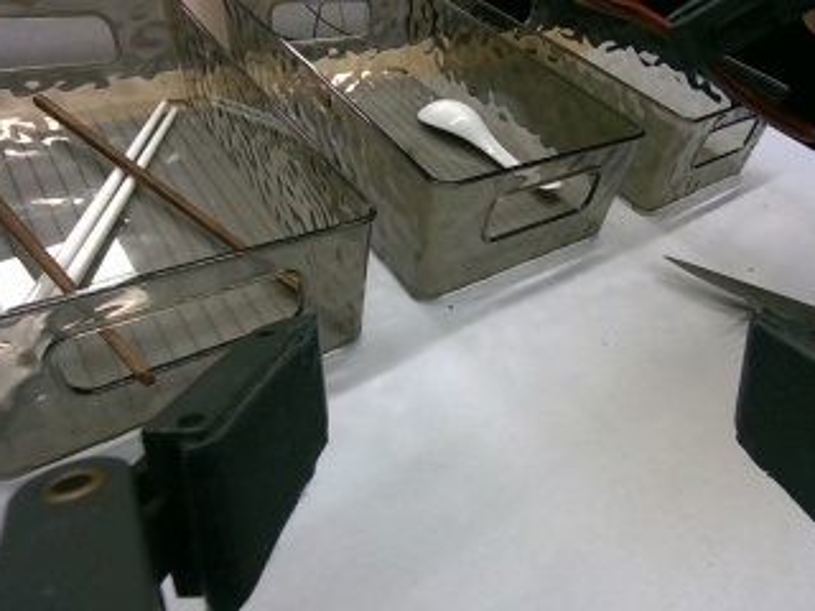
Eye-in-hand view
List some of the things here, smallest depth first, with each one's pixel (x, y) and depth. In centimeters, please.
- clear gray plastic bin: [449, 220]; 26.2 cm
- white chopstick: [113, 212]; 28.5 cm
- brown wooden chopstick: [75, 126]; 32.4 cm
- white chopstick: [151, 133]; 34.5 cm
- clear gray plastic bin: [696, 141]; 37.5 cm
- white spoon: [452, 115]; 41.4 cm

